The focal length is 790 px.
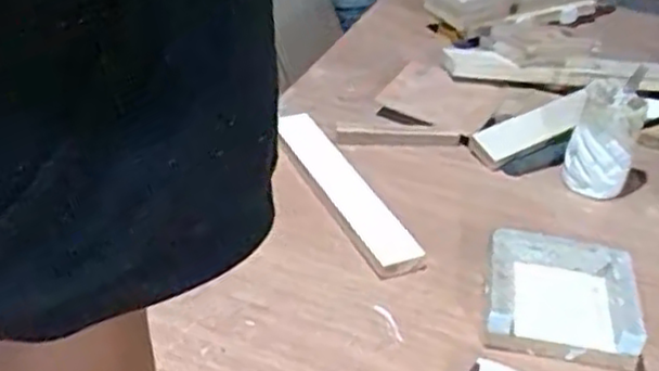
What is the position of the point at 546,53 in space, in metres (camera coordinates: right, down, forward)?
(0.289, -0.175, 1.045)

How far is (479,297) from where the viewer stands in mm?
691

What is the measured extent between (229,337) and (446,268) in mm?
217

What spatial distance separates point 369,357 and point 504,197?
25.7 cm

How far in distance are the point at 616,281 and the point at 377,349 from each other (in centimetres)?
21.7

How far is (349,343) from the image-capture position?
64.5 cm

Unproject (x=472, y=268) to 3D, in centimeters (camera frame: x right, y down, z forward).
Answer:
(13.2, 7.7, 73.2)

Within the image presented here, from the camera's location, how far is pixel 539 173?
870 millimetres

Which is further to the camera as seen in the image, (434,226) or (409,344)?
(434,226)

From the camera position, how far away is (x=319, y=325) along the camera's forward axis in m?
0.663

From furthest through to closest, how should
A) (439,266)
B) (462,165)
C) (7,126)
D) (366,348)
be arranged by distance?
1. (462,165)
2. (439,266)
3. (366,348)
4. (7,126)

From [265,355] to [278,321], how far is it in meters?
0.039

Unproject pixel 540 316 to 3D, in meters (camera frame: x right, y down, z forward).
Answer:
(0.179, 0.111, 0.669)

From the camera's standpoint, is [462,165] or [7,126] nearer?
[7,126]

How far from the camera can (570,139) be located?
852mm

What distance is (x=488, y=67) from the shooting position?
1064 millimetres

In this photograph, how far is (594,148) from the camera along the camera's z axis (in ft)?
2.688

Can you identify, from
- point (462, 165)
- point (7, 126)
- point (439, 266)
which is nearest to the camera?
point (7, 126)

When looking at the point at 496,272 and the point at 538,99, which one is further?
the point at 538,99

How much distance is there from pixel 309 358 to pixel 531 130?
0.425m

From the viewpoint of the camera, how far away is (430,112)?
93.9cm

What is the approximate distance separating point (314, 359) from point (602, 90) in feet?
1.442

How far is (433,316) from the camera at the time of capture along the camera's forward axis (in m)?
0.667
